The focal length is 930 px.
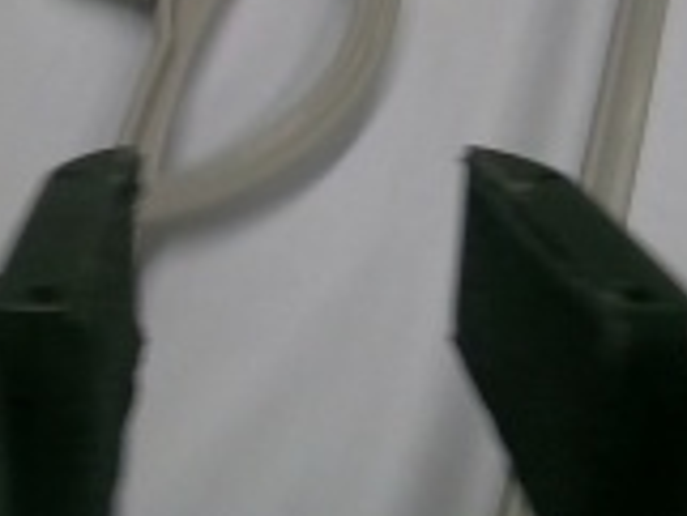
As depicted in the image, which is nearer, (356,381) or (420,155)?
(356,381)

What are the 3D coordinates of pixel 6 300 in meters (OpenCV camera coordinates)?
(-0.028, 0.004, 0.074)

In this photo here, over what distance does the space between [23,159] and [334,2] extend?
0.087 metres

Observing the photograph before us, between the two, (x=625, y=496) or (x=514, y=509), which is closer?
(x=625, y=496)

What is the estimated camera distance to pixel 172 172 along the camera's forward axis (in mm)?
199

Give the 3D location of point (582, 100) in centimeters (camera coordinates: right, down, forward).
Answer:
(5.6, -3.8, 22.8)

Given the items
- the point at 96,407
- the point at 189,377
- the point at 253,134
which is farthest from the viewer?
the point at 253,134

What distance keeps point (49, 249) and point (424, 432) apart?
11.7cm

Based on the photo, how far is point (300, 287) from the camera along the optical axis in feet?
0.636

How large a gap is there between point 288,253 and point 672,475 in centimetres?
12.3

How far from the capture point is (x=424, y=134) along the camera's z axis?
0.216 metres

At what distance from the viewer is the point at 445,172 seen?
21.2 cm

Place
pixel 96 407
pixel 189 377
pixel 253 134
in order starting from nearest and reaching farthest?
pixel 96 407, pixel 189 377, pixel 253 134

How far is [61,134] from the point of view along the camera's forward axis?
197 mm

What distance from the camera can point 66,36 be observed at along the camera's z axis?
0.208 m

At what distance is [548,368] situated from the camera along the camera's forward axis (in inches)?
3.45

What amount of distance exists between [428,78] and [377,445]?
89 millimetres

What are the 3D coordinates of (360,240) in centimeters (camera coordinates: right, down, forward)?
(0.3, -0.4, 20.1)

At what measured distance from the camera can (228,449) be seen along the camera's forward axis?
0.581 feet

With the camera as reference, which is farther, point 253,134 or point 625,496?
point 253,134

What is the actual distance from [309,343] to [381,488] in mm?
30

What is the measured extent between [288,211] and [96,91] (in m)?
0.052

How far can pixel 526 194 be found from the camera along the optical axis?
0.097m
